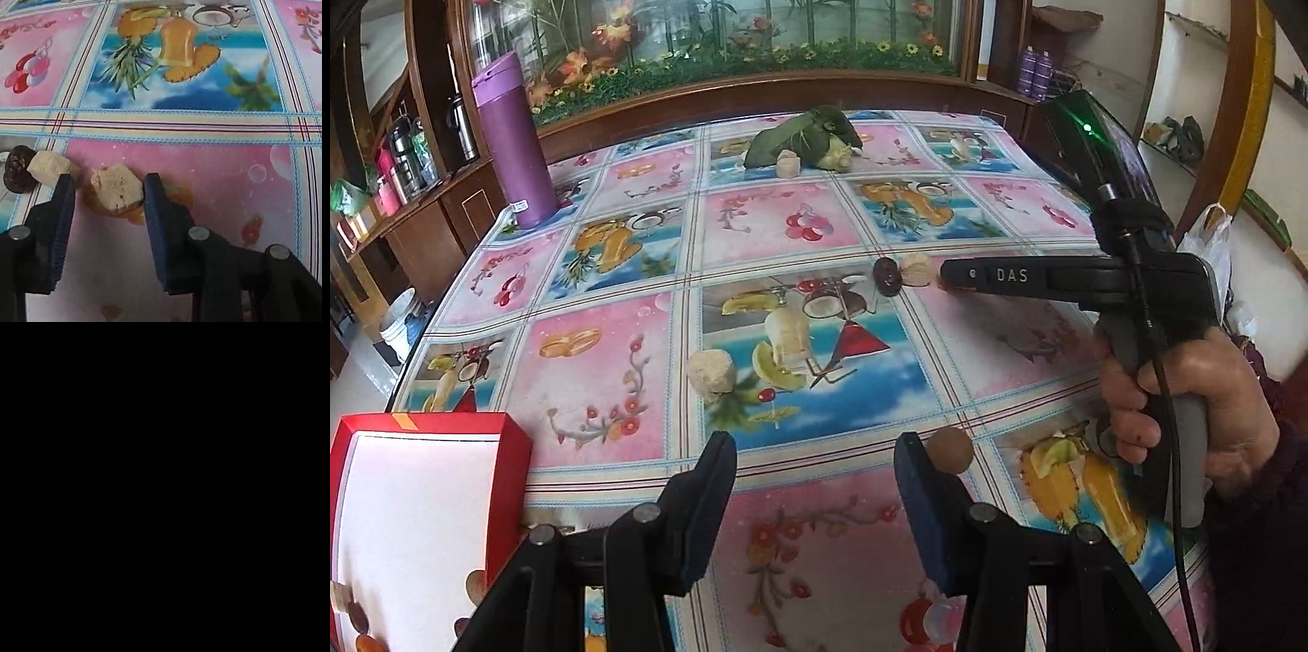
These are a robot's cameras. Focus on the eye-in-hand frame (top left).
Euclidean the tan chunk at column 116, row 188–the dark fruit at column 18, row 169 (centimeters): 5.2
camera range to the dark fruit at column 18, row 169 (centimeters): 12.6
the spot at pixel column 299, row 26 → the spot at pixel column 60, row 11 length (centimeters): 22.2
greater camera distance (the spot at pixel column 60, row 11, the spot at pixel column 241, row 196): spot at pixel column 60, row 11
